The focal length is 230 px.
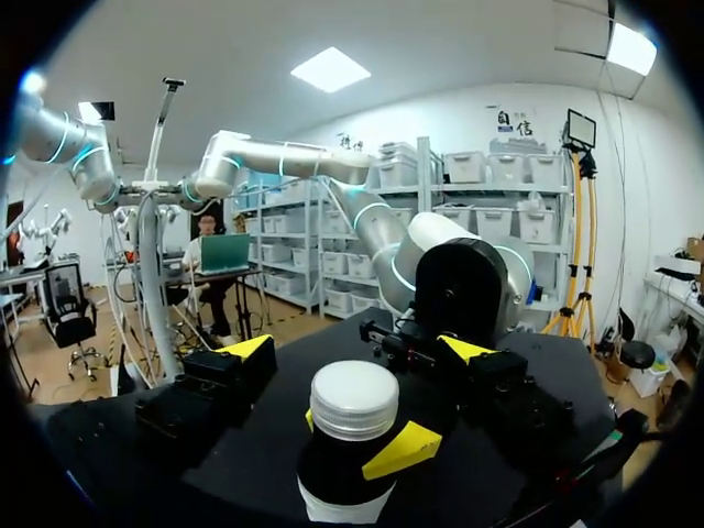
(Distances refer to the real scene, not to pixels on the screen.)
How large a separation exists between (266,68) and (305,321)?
2.67 m

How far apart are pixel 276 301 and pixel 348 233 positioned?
59.03 inches

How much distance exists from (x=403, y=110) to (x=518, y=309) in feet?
8.69

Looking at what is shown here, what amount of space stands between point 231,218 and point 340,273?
2.90m

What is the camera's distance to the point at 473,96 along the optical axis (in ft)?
5.56

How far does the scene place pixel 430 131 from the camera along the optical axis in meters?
2.06

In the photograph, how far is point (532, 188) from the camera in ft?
4.03

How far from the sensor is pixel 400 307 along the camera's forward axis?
1.178ft

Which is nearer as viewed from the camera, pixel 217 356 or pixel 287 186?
pixel 217 356

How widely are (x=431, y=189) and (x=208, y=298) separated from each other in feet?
6.76

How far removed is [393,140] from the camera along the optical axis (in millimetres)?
2333

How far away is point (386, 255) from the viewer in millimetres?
405

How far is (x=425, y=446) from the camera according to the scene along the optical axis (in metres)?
0.08

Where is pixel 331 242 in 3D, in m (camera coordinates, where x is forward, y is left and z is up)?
(2.607, 0.287, 0.183)

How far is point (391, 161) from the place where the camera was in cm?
179.7

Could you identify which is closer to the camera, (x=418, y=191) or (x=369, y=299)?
(x=418, y=191)

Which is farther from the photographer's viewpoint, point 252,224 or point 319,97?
point 252,224

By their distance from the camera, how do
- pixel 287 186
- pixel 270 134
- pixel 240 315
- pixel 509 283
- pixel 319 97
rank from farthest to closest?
pixel 270 134 → pixel 287 186 → pixel 319 97 → pixel 240 315 → pixel 509 283

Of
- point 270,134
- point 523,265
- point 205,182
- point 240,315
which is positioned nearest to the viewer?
point 523,265

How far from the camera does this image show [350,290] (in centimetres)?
228.4

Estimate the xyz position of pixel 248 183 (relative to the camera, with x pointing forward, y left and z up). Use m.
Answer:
(3.315, 1.760, 1.220)

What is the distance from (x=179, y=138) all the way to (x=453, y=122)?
4.09 metres

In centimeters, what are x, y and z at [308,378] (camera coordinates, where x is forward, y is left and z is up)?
(38.0, 8.9, -22.1)
